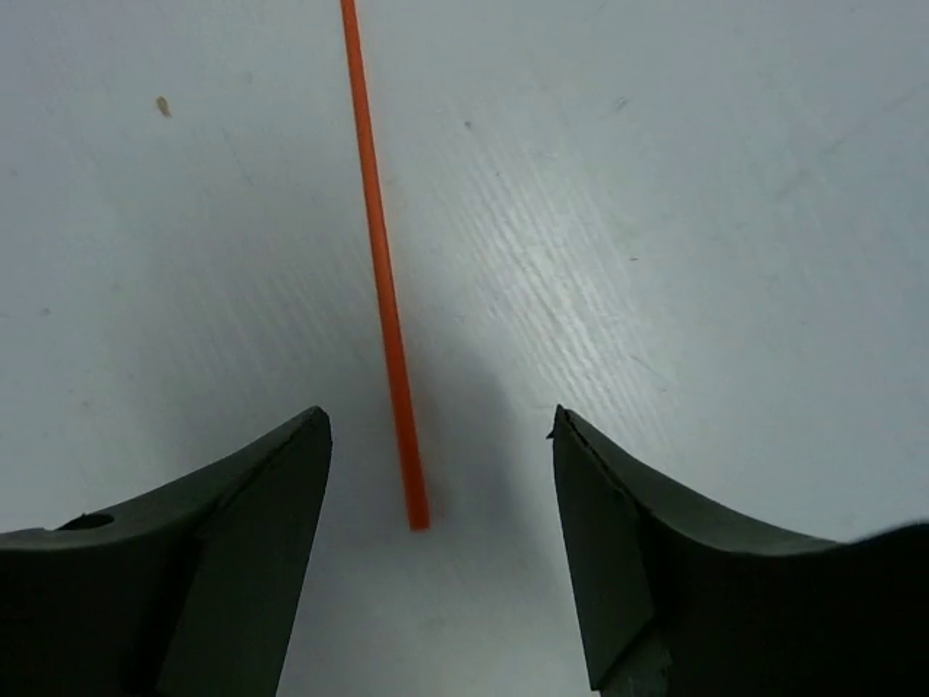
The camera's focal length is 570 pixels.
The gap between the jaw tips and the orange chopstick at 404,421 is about 5 centimeters.
